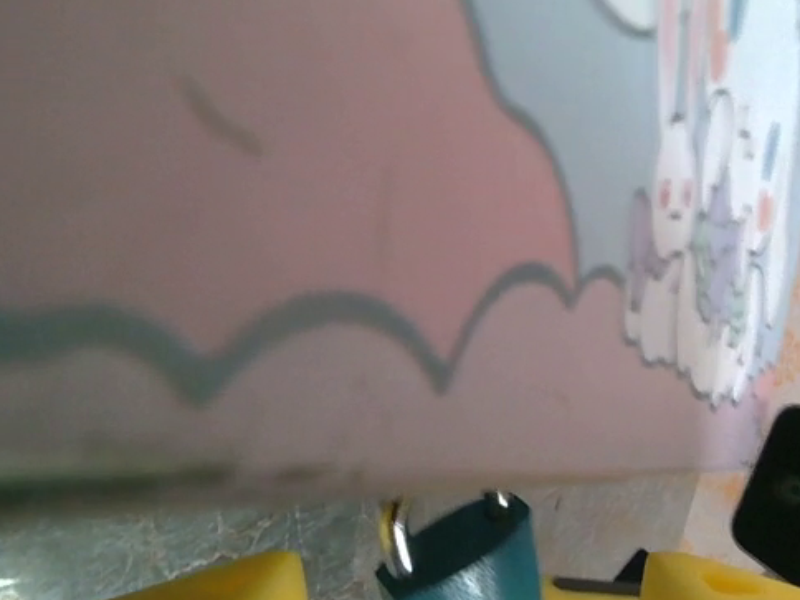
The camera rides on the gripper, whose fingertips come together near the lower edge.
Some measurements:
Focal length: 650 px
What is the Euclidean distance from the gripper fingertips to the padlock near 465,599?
0.3cm
